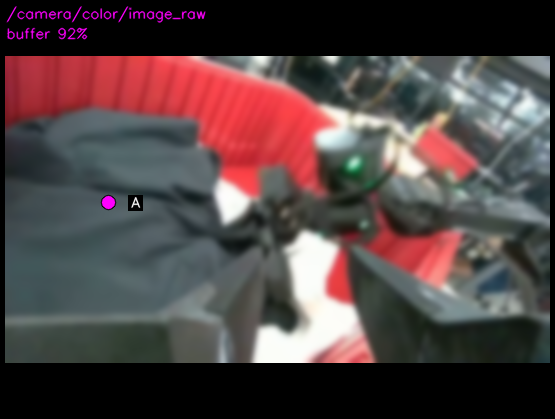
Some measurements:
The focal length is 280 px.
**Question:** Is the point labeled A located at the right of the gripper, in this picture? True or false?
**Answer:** false

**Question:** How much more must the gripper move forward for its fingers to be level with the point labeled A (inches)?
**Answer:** 5.9 in

